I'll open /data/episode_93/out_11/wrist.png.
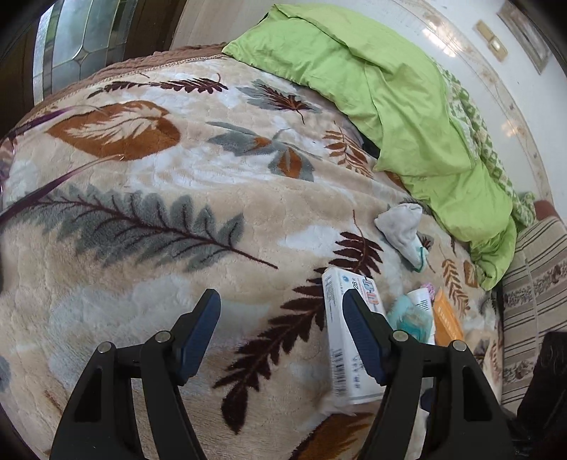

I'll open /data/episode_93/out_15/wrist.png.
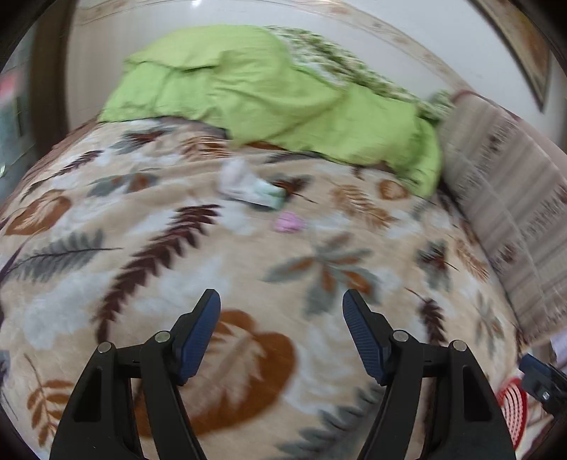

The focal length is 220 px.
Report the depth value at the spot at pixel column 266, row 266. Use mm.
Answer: 256mm.
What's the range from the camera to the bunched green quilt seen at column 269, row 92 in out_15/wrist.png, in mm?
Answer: 426mm.
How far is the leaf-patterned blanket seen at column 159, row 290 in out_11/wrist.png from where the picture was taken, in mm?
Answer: 114mm.
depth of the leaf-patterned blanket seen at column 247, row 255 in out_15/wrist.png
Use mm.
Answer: 260mm.
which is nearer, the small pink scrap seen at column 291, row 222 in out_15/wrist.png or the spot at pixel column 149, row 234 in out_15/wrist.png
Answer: The spot at pixel column 149, row 234 in out_15/wrist.png.
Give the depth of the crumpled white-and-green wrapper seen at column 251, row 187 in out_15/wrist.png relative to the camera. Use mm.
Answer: 307mm.
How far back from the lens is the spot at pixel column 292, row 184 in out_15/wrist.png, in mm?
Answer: 399mm.
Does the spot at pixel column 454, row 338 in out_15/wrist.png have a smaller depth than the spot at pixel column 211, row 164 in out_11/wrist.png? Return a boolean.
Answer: False
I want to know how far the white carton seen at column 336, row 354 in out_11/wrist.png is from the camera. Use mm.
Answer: 130mm.
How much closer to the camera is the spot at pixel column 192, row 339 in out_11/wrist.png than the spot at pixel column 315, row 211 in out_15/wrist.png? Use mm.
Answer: 286mm.
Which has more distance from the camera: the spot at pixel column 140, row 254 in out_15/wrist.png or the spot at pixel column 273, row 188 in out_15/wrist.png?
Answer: The spot at pixel column 273, row 188 in out_15/wrist.png.
